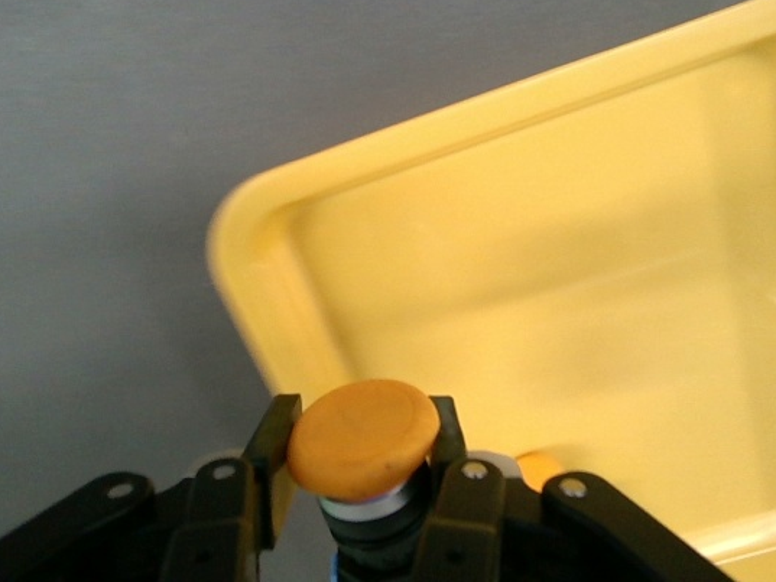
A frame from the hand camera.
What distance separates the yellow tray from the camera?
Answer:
Roughly 10 inches.
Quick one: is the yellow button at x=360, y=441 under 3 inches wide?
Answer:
Yes.
